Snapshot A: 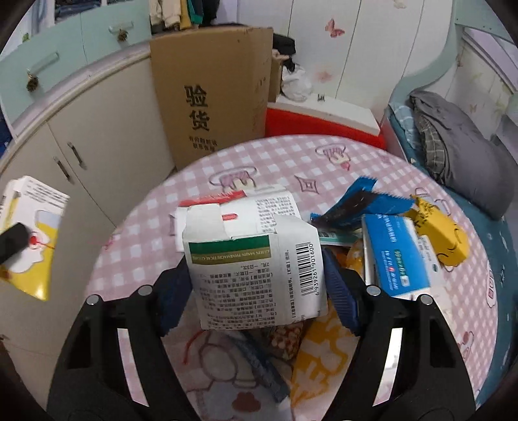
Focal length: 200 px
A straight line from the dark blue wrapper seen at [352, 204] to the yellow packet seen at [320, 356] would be ninety-eight millimetres long.
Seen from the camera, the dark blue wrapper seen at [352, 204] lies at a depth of one hundred seventeen millimetres.
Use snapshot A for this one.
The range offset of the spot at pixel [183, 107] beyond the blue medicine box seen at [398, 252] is six hundred fifty-one millimetres.
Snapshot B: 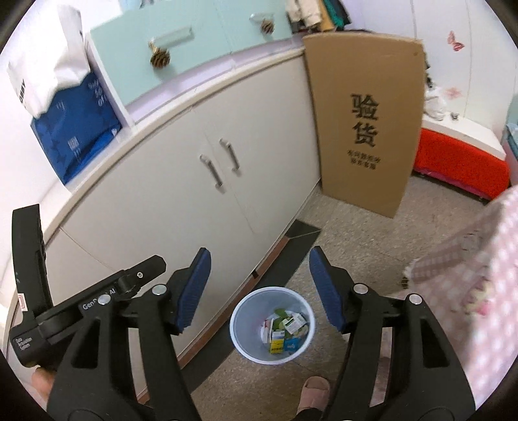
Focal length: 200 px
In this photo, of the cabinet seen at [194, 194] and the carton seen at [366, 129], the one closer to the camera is the cabinet.
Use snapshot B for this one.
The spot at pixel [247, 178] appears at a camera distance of six hundred ten millimetres.
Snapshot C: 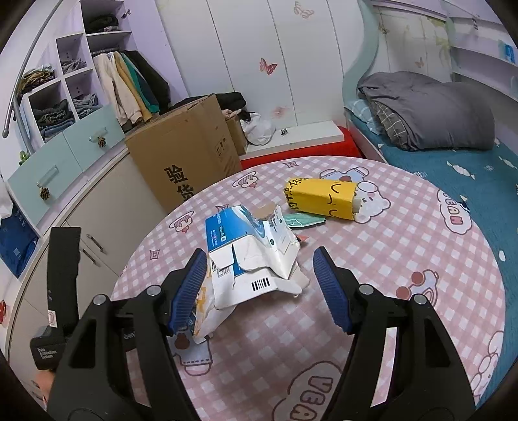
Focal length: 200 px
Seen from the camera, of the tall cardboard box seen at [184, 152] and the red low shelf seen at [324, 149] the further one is the red low shelf.
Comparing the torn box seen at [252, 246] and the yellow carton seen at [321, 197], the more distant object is the yellow carton.
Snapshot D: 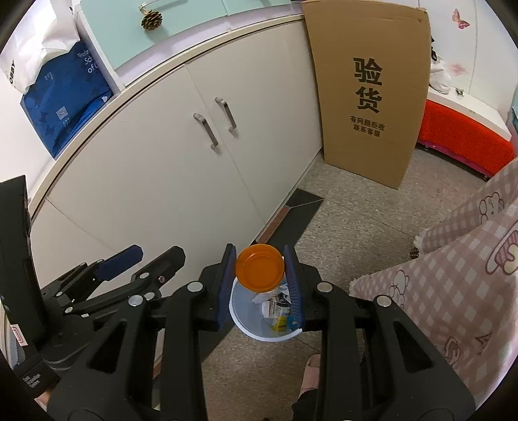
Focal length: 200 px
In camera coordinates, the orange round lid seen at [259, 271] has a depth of one hundred ten millimetres.
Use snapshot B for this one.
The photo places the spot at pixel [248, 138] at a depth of five hundred fifty-six millimetres.
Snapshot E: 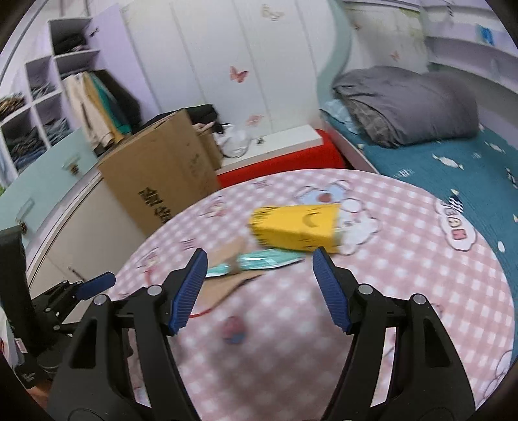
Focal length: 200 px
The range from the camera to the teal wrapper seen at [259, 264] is two hundred nine millimetres.
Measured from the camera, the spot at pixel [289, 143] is one thousand one hundred seventy-eight millimetres away.
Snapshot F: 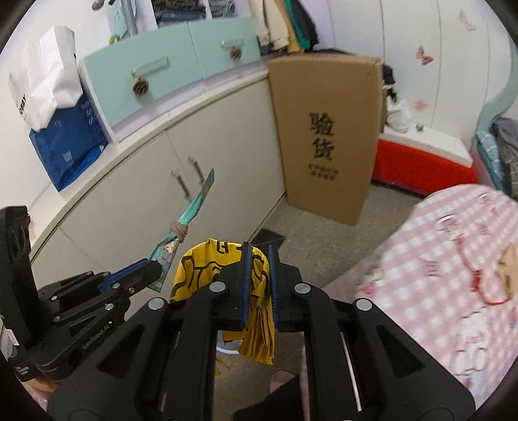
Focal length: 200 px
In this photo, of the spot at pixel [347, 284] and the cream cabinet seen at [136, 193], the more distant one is the cream cabinet seen at [136, 193].
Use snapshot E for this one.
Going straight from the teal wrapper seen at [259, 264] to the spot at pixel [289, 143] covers one thousand sixty-seven millimetres.
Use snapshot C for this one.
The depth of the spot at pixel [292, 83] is one thousand two hundred eighteen millimetres.
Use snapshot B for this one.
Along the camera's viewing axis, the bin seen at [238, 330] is five hundred twenty-five millimetres out.
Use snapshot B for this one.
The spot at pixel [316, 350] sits five hundred seventy-three millimetres from the camera.
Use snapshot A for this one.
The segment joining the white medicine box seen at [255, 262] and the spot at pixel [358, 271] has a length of sixty-three millimetres.
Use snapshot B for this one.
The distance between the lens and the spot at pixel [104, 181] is two hundred eighty-seven millimetres.
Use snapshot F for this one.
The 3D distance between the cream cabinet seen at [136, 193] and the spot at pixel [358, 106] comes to seven hundred sixty-two millimetres.
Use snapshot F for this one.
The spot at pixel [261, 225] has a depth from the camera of one thousand one hundred fifteen millimetres.
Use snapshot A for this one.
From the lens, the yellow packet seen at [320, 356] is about eighty-seven millimetres away.
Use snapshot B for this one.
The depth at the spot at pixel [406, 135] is five hundred sixty-one millimetres.
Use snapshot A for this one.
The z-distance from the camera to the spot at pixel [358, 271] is one hundred four millimetres.
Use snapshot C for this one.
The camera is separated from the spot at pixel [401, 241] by one hundred eighty-nine millimetres.
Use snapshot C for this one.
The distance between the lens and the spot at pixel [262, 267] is one hundred fifty-seven millimetres.
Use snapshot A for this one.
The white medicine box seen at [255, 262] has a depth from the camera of ninety-six millimetres.
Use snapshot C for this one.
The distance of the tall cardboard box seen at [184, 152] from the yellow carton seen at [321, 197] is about seven hundred sixty-three millimetres.
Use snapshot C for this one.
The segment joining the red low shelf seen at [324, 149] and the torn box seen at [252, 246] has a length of one thousand one hundred three millimetres.
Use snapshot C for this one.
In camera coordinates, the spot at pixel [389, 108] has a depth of seven hundred fifty-four millimetres.
